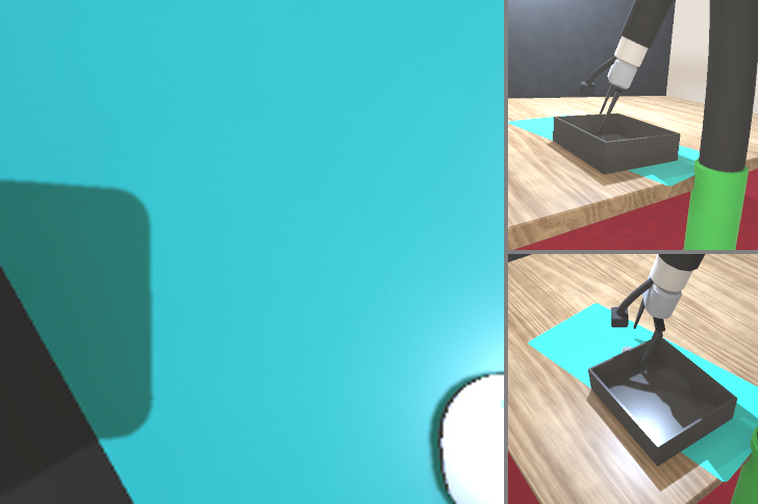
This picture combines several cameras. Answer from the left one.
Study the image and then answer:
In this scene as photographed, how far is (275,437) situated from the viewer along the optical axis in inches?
3.65

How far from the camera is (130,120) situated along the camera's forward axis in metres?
0.10

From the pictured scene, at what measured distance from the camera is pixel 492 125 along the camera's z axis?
0.10 meters

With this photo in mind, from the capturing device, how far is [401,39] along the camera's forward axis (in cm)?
10.1
